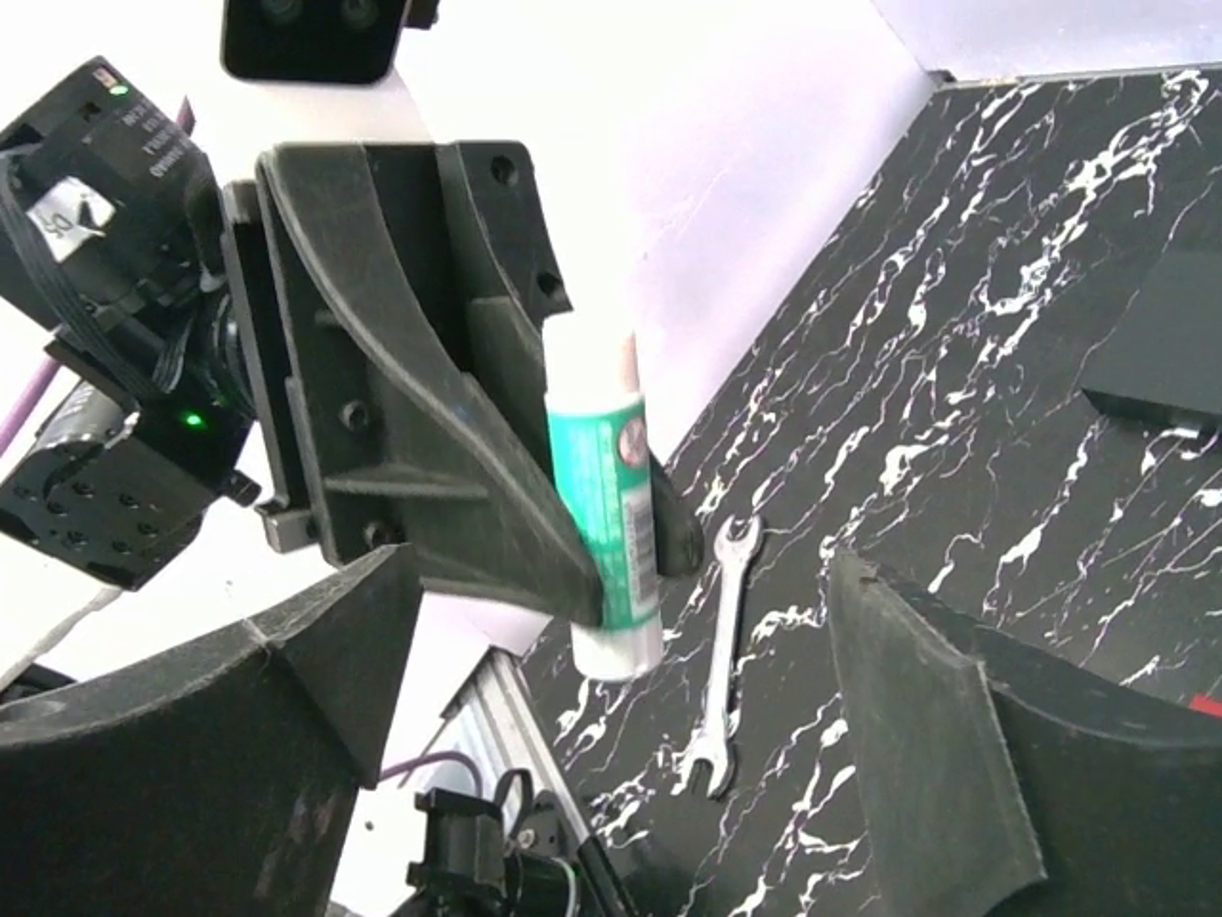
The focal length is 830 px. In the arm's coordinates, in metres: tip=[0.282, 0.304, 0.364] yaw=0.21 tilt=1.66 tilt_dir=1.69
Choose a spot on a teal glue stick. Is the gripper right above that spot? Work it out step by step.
Teal glue stick: pixel (590, 352)
Going straight down, the gripper lands: below the picture
Error right in the picture ≈ 0.014 m
Error up in the picture ≈ 0.031 m
Picture right, in the arm's axes = (cos(yaw), sin(yaw)) = (cos(0.21), sin(0.21)) = (0.978, 0.208)
Picture up, in the arm's axes = (-sin(yaw), cos(yaw)) = (-0.208, 0.978)
Move = error right × picture right + error up × picture up = 0.014 × (0.978, 0.208) + 0.031 × (-0.208, 0.978) = (0.007, 0.033) m
Goal = tip + move = (0.282, 0.304) + (0.007, 0.033) = (0.289, 0.337) m
Distance to move = √(0.007² + 0.033²) = 0.034 m
Lined up (within 0.02 m)? 0.034 ≥ 0.02, so no
